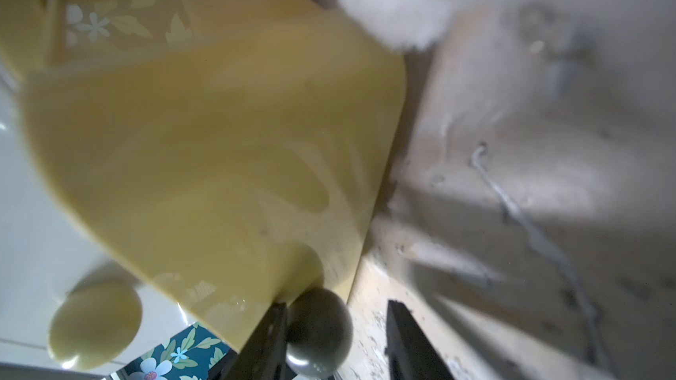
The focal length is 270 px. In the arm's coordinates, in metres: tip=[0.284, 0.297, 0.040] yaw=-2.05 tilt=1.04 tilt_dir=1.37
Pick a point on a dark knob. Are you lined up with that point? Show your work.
Dark knob: pixel (318, 333)
Spot straight below the gripper: (330, 317)
Offset right in the image ≈ 0.002 m
Offset up in the image ≈ -0.001 m
Image right, in the arm's axes = (cos(yaw), sin(yaw)) = (cos(-2.05), sin(-2.05)) = (-0.461, -0.887)
Image up, in the arm's axes = (-sin(yaw), cos(yaw)) = (0.887, -0.461)
Move = offset right × image right + offset up × image up = 0.002 × (-0.461, -0.887) + (-0.001) × (0.887, -0.461) = (-0.002, -0.001) m
Goal = tip + move = (0.284, 0.297) + (-0.002, -0.001) = (0.282, 0.296) m
Length of the move = √((-0.002)² + (-0.001)²) = 0.002 m
Lined up (within 0.02 m)? 0.002 < 0.02, so yes
